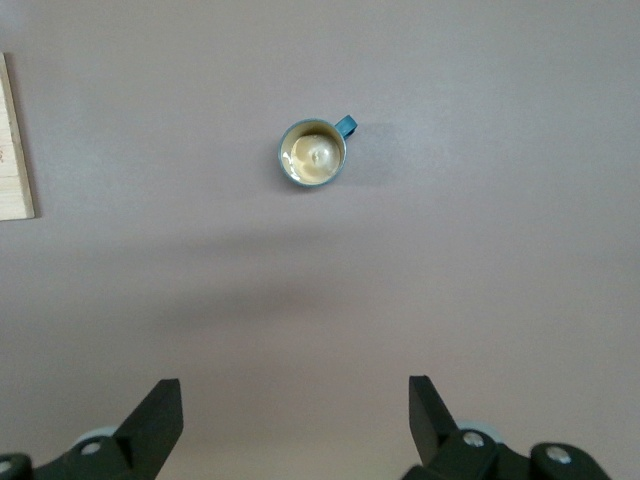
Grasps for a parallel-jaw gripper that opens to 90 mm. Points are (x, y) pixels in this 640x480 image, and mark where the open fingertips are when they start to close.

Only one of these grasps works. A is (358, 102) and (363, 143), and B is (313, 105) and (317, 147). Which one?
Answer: B

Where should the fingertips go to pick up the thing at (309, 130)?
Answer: [[314, 113], [317, 139]]

